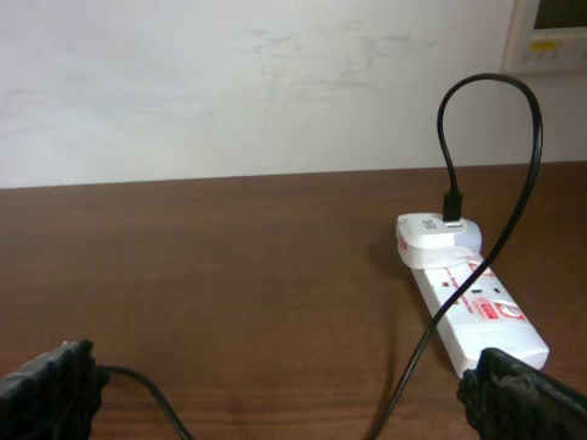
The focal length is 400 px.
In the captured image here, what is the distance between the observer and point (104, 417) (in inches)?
10.62

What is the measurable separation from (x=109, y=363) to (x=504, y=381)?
12.13 inches

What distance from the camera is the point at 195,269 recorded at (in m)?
0.417

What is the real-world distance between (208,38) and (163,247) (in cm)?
29.2

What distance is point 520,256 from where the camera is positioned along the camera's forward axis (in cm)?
41.9

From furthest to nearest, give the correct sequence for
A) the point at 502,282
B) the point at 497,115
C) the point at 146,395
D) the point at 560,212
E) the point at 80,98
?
the point at 497,115 → the point at 80,98 → the point at 560,212 → the point at 502,282 → the point at 146,395

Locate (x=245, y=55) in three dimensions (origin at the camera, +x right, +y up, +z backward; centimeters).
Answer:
(-6.7, 22.8, -54.6)

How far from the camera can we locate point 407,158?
0.629 meters

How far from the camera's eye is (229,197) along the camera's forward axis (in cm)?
56.3

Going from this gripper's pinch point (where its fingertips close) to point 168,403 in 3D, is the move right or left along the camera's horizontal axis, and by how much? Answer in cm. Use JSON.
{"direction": "left", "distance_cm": 8.5}

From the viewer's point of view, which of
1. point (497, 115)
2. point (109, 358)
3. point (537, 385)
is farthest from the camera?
point (497, 115)

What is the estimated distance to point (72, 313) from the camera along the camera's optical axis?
36.2 cm

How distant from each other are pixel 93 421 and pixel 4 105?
508mm

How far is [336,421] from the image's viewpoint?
0.866ft

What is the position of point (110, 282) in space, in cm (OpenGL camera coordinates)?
(-18.6, -6.4, -40.1)

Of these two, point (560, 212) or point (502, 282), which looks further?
point (560, 212)

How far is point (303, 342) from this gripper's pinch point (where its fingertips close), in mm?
239

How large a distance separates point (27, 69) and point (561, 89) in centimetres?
76.7

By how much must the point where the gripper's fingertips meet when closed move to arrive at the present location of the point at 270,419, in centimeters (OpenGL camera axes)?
(-1.4, -10.0, -17.1)

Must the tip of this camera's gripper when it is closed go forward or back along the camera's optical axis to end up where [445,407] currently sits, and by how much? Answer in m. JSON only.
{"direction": "forward", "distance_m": 0.175}

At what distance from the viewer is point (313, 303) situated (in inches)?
14.33

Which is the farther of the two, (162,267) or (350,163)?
(350,163)

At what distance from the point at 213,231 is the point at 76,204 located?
0.753 feet

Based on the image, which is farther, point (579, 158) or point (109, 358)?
point (579, 158)

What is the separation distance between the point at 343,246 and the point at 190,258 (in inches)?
6.67

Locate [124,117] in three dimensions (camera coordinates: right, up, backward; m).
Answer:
(-0.250, 0.151, -0.579)

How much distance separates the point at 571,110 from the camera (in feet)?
1.970
